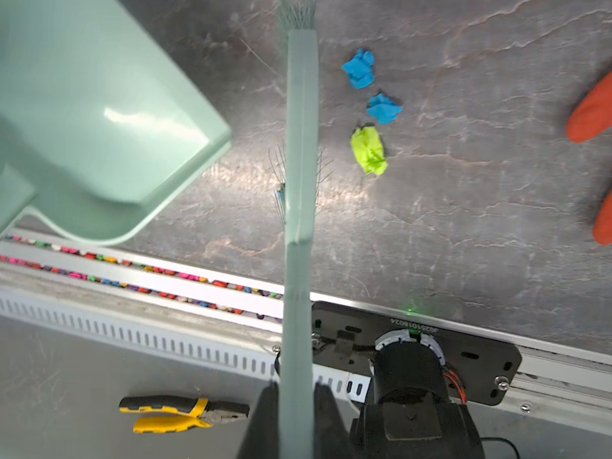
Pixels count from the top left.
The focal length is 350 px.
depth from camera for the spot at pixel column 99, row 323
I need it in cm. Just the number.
41.0
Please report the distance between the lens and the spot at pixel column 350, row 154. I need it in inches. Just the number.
10.9
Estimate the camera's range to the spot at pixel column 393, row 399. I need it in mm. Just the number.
273
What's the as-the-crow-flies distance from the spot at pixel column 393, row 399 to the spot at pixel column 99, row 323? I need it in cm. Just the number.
34.3
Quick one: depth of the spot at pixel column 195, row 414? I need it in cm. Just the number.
42.5
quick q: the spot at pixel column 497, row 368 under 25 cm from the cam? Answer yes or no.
No.
